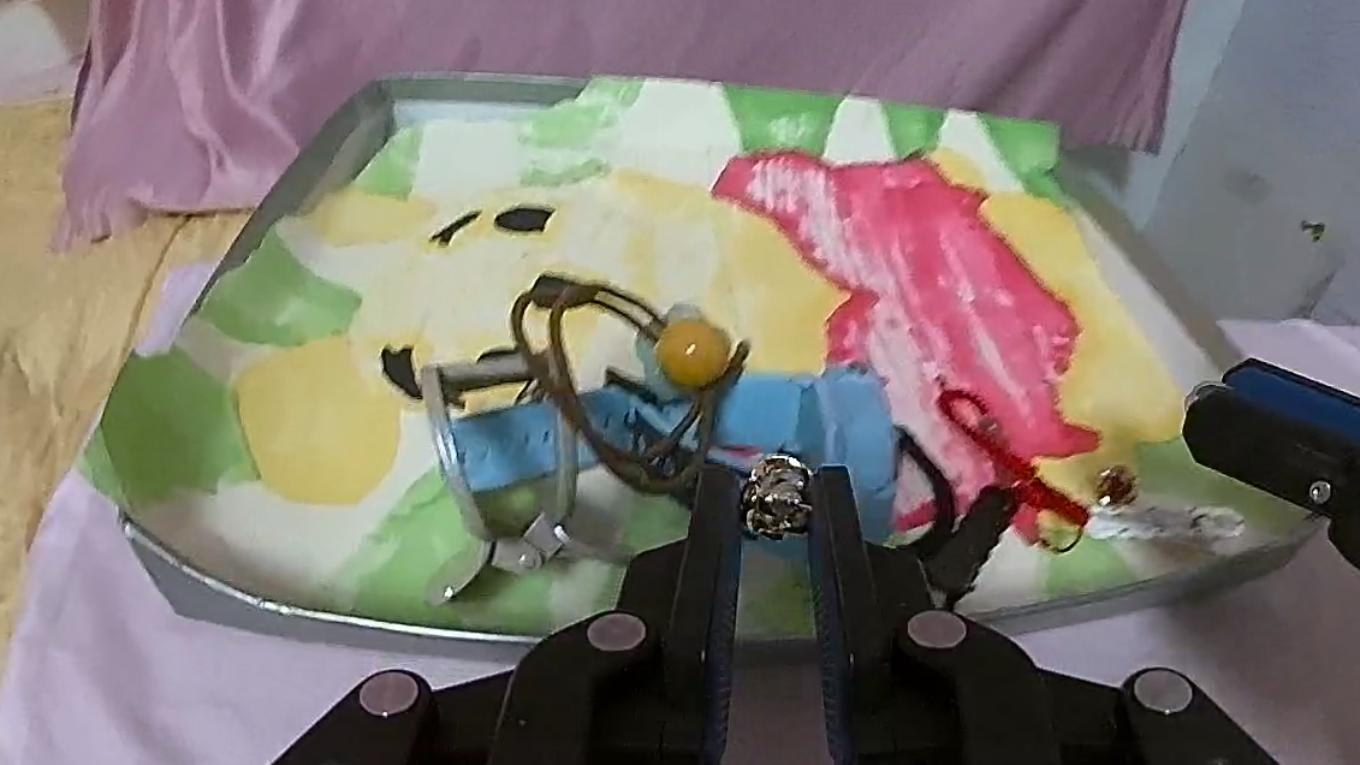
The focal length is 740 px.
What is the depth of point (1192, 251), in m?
1.292
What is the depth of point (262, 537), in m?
0.144
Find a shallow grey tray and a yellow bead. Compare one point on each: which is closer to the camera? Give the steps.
Shallow grey tray: at (392, 105), depth ≈ 29.7 cm
Yellow bead: at (693, 350), depth ≈ 17.6 cm
Depths: 17.6 < 29.7
Closer: yellow bead
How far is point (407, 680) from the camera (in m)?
0.067
